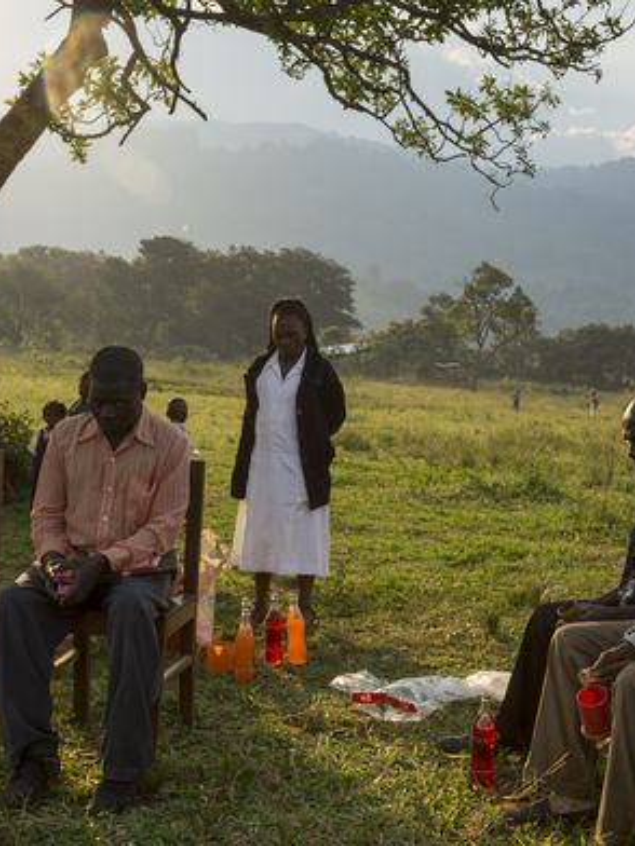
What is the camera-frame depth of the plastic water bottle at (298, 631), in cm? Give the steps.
Edges: (296, 604), (297, 666)
True size parallel to the image plane ≈ 32.9 cm
Size in the image = √((297 - 296)² + (666 - 604)²) = 62 px
Focal length ≈ 1190 px
Depth = focal length · true size / size in the image = 1190 · 32.9 / 62 = 631.5 cm
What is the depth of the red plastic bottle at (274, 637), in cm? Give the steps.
Edges: (276, 607), (274, 667)
True size parallel to the image plane ≈ 31.3 cm
Size in the image = √((276 - 274)² + (667 - 607)²) = 60 px
Depth = focal length · true size / size in the image = 1190 · 31.3 / 60 = 620.8 cm
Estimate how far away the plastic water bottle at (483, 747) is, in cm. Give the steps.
Edges: (486, 703), (482, 789)
True size parallel to the image plane ≈ 33.0 cm
Size in the image = √((486 - 482)² + (789 - 703)²) = 86 px
Depth = focal length · true size / size in the image = 1190 · 33.0 / 86 = 456.6 cm
